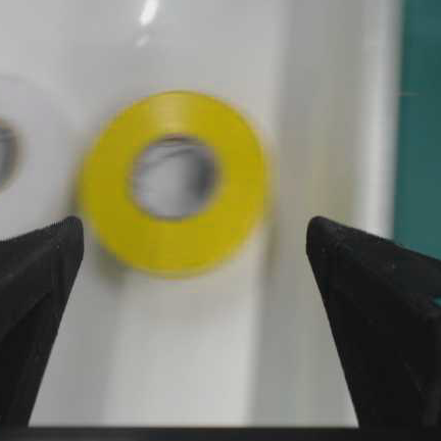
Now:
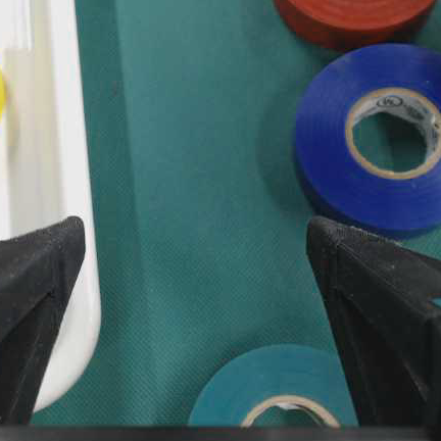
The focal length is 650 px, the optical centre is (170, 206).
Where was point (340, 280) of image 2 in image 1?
on the gripper
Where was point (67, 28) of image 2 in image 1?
[381, 166]
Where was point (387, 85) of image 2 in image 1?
out of view
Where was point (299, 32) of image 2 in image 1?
out of view
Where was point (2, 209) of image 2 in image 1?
[253, 328]
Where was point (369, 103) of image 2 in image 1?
out of view
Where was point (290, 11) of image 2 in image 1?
out of view
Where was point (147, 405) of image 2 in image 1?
out of view
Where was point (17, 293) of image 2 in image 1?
on the gripper
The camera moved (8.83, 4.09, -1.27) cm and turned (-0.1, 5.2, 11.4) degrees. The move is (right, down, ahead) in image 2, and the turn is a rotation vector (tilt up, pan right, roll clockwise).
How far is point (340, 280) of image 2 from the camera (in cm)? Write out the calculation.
Match in image 1: it moves with the camera, so can't triangulate
Depth ≈ 13.4 cm
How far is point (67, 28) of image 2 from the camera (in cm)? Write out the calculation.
Match in image 1: (381, 166)
Lens distortion: small
Without the rotation = (381, 166) rotated by (0.1, -5.2, -11.4) degrees = (306, 132)
Disparity in x = 306 - 67 = 239 px
Pixels from centre = 306 - 170 = 136 px
Depth = (focal length × move right - pixels from centre × move ahead) / disparity = (650 × 8.83 - 136 × (-1.27)) / 239 = (5739.5 - (-172.72)) / 239 = 5912.22 / 239 = 24.7 cm
